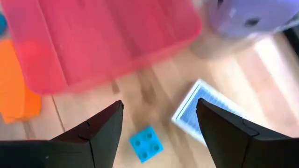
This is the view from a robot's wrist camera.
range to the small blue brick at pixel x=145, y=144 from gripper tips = 91 mm
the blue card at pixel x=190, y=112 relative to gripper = right: 43 mm, down: 48 mm and forward: 71 mm
